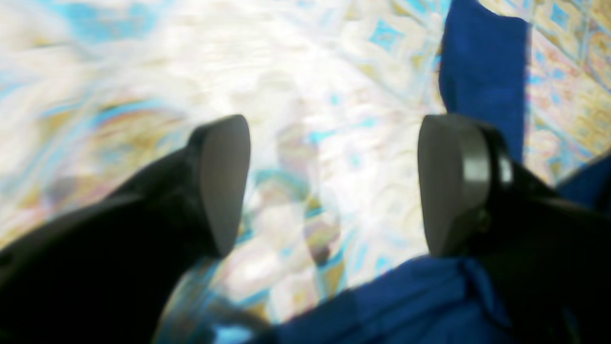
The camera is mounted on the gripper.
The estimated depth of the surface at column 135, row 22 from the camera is 20.6 cm.
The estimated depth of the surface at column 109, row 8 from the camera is 20.3 cm.
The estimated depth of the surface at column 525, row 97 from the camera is 29.0 cm.
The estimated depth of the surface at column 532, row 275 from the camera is 6.5 cm.
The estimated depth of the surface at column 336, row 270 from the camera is 21.5 cm.
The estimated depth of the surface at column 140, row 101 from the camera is 19.9 cm.
